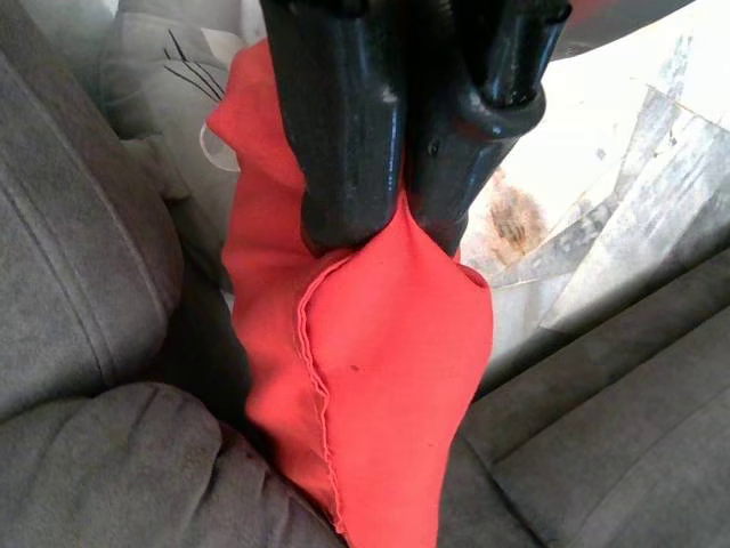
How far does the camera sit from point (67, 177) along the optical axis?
0.20 m

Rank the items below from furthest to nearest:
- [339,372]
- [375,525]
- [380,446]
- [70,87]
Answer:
[70,87] → [375,525] → [380,446] → [339,372]

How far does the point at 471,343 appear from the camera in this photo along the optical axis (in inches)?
3.55

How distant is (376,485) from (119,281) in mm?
156

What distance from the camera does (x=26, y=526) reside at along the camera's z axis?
0.484ft

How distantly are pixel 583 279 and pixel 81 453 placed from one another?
1.05 metres

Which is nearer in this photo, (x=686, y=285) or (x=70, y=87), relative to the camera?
(x=70, y=87)

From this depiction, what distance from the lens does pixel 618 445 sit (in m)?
0.76

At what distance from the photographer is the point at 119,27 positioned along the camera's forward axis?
424 millimetres

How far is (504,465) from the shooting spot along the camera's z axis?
0.82m

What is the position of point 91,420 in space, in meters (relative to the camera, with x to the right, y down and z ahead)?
(-0.107, 0.057, 0.173)

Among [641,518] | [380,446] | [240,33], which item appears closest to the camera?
[380,446]

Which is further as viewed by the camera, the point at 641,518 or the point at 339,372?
the point at 641,518

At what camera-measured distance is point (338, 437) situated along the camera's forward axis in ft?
0.39

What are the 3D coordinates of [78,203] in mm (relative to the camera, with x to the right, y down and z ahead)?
(-132, -31, 202)

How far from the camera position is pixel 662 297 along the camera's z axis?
1.00 meters

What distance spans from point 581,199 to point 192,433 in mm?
896

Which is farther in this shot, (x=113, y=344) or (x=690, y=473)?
(x=690, y=473)

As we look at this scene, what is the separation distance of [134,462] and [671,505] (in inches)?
33.09

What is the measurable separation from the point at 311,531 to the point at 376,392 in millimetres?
128

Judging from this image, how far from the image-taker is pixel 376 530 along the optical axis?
0.17 metres

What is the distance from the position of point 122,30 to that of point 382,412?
47.3cm

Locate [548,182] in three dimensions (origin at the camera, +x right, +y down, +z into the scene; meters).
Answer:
(0.332, -0.167, 0.839)
